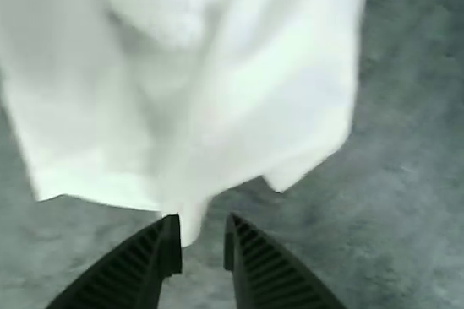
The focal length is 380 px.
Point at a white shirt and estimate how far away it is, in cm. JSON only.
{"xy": [186, 85], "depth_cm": 17.8}
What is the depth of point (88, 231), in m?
0.222
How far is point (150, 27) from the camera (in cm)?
17.9
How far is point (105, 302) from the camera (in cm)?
9.1
